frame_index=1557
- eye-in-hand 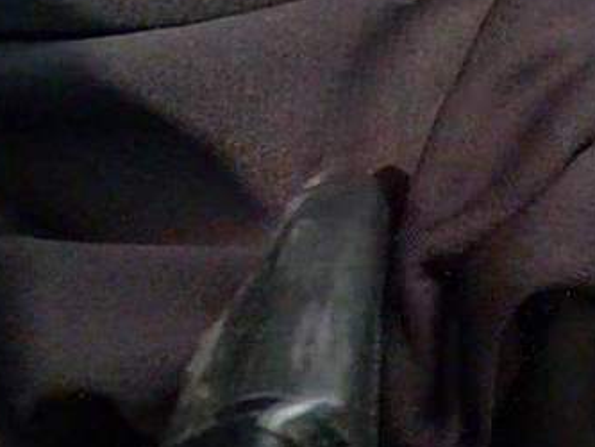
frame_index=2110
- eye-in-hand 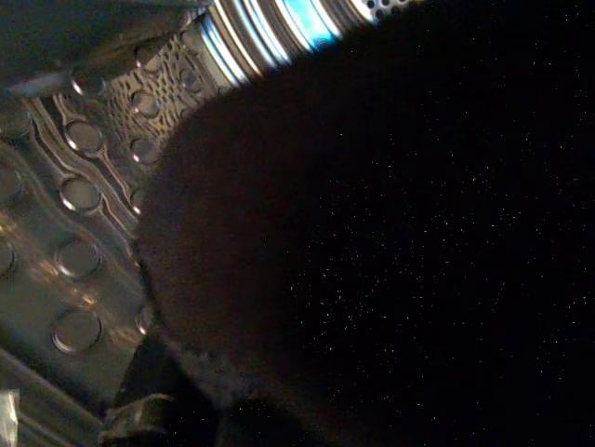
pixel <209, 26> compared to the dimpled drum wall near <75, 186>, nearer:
dimpled drum wall near <75, 186>
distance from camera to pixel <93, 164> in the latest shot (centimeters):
26.4
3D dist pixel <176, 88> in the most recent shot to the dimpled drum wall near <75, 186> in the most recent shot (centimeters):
17.8
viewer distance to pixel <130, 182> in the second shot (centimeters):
27.8
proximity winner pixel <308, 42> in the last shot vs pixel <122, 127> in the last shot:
pixel <122, 127> in the last shot
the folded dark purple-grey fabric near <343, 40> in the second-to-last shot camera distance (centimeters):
9.4
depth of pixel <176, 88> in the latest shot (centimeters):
38.1
